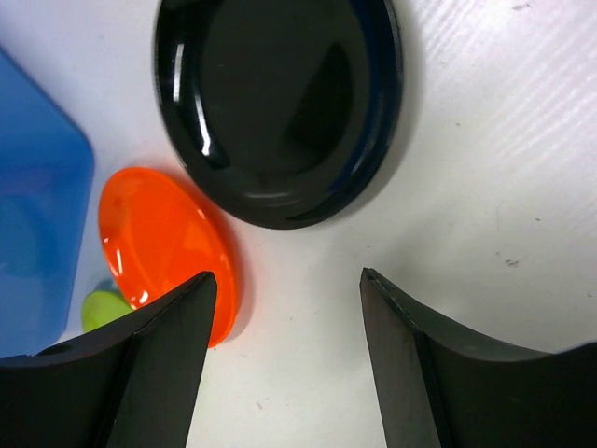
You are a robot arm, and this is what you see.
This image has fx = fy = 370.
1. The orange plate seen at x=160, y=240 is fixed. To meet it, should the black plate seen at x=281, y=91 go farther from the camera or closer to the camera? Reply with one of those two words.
Farther
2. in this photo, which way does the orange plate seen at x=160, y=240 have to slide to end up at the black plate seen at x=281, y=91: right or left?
Right
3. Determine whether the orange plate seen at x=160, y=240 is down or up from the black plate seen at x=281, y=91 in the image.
Down
